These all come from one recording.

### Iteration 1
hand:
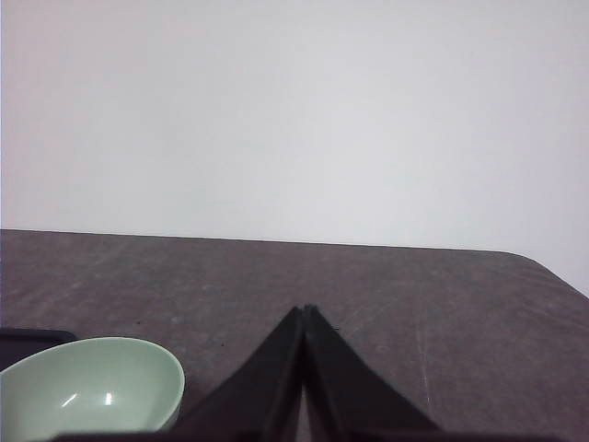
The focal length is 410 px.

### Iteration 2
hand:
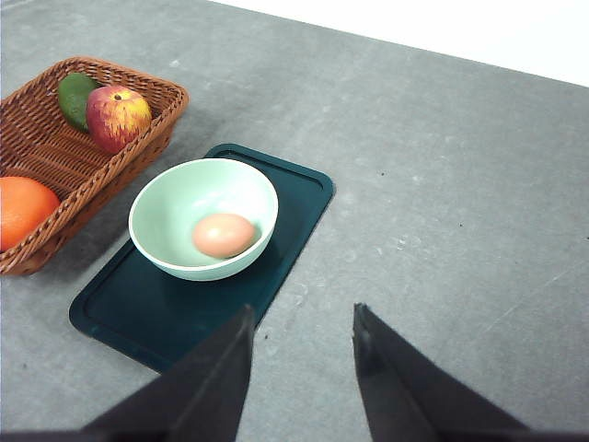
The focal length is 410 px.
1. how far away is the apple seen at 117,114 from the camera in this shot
45.0 cm
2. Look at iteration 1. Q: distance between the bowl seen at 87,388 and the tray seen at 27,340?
12.7 cm
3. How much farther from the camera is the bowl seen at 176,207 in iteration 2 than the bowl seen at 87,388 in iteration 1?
7.5 cm
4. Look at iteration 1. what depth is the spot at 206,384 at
38.5 cm
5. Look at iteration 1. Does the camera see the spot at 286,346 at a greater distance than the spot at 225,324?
nope
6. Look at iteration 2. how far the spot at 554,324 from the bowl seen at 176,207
37.5 cm
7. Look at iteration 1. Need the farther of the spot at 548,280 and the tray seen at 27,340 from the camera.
the spot at 548,280
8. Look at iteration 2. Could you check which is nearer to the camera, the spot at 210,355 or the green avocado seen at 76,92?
the spot at 210,355
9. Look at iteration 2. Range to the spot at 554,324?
37.9 cm
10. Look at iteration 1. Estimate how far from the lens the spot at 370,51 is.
66.5 cm
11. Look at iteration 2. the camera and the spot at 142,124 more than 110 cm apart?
nope
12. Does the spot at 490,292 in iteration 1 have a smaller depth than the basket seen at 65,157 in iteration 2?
nope
